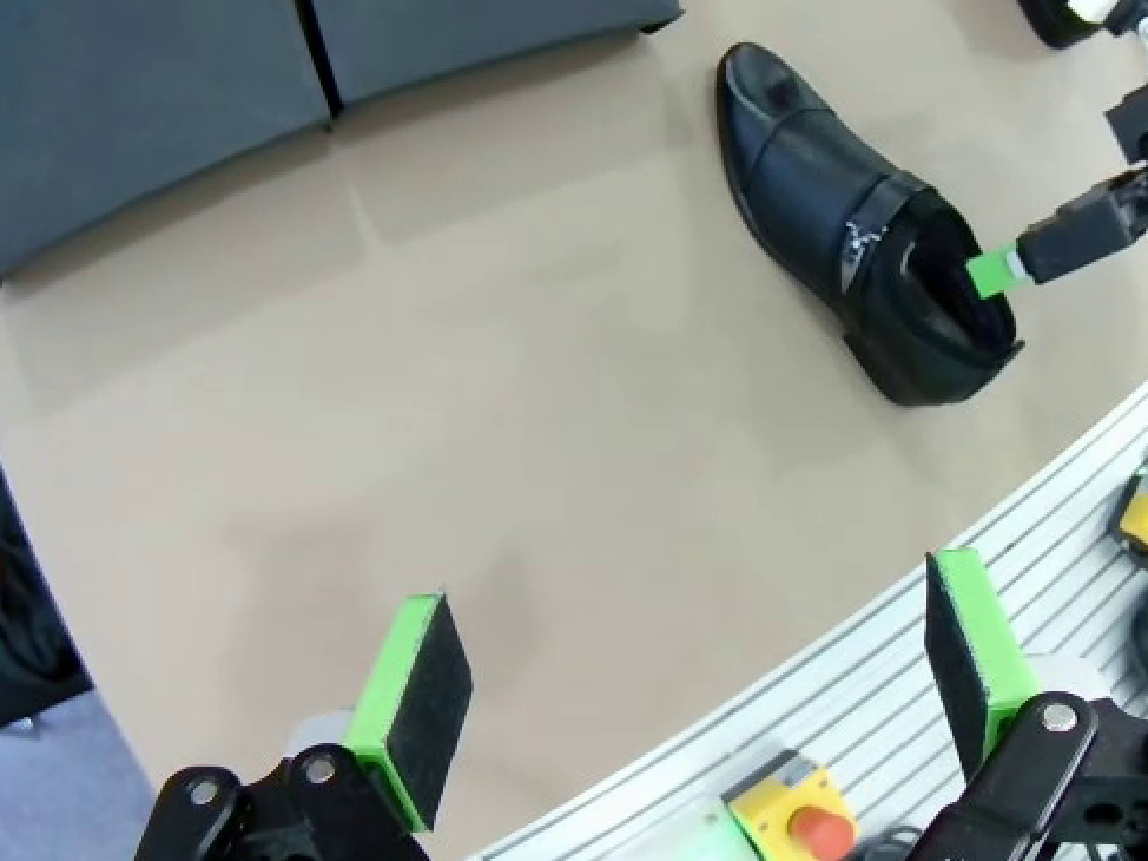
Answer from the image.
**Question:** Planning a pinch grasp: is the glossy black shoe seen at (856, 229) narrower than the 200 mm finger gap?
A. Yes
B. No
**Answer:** A.

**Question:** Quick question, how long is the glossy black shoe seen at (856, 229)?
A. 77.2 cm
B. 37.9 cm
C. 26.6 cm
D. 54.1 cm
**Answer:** C.

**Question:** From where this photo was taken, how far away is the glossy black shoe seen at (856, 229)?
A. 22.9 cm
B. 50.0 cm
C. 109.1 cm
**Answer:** B.

